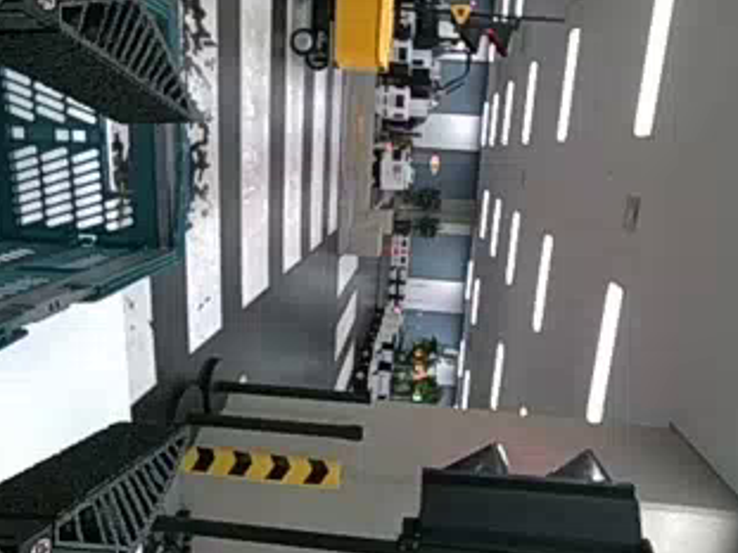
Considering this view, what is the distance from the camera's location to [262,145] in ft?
11.163

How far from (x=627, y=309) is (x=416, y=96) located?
661.9 cm

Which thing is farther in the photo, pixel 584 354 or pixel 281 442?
pixel 584 354

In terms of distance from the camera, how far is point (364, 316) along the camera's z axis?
10281mm

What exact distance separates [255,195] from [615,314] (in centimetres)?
286.7

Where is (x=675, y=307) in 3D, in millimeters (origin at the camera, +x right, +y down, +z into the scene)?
(1888, 190, 3096)

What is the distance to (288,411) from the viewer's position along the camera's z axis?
3.176 meters

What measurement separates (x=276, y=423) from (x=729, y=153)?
8.920ft

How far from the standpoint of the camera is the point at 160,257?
0.415 meters

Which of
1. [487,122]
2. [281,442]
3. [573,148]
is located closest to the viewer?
[281,442]

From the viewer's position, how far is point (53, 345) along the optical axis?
52.2 centimetres

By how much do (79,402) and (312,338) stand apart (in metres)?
4.924

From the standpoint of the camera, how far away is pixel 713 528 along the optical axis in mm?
2270

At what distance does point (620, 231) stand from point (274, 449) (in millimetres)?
3144

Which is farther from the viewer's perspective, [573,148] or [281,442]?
[573,148]

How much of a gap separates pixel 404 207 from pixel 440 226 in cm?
109.4

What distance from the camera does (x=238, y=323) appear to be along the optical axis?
3252mm

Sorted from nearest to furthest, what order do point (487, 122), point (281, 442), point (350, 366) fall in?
point (281, 442)
point (350, 366)
point (487, 122)

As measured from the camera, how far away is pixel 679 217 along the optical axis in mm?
3114

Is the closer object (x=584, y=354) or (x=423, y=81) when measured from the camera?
(x=584, y=354)

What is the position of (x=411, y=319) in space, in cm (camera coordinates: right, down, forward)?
(122.1, 119.7, 1449.1)

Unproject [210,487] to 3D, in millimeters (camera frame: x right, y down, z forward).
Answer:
(-785, 1048, 2574)

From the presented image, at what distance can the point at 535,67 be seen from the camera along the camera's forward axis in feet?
25.711
